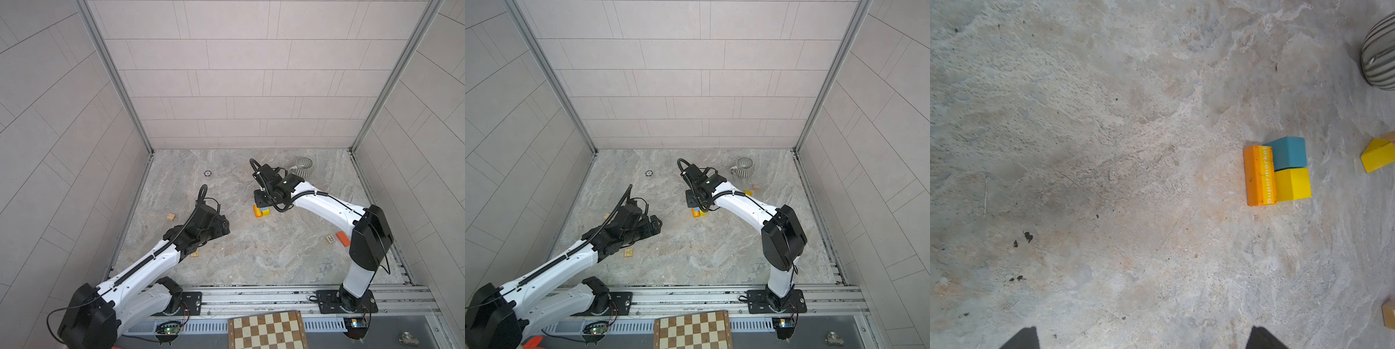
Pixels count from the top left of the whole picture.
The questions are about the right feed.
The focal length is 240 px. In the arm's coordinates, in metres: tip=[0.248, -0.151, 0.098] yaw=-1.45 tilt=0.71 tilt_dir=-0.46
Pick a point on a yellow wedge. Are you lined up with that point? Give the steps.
Yellow wedge: at (1378, 155)
Spot straight below the gripper: (1087, 290)
Gap right in the picture ≈ 0.419 m
Gap up in the picture ≈ 0.145 m
Picture right, in the arm's axes = (cos(yaw), sin(yaw)) = (cos(-1.45), sin(-1.45)) = (0.121, -0.993)
Picture up, in the arm's axes = (-sin(yaw), cos(yaw)) = (0.993, 0.121)
Move = gap right · picture right + gap up · picture up = 0.419 · (0.121, -0.993) + 0.145 · (0.993, 0.121) = (0.195, -0.399) m
Target = tip + move = (0.248, -0.151) + (0.195, -0.399) = (0.443, -0.550) m
Distance to move = √(0.195² + (-0.399)²) = 0.444 m
Lined up (within 0.02 m)? 0.444 ≥ 0.02, so no
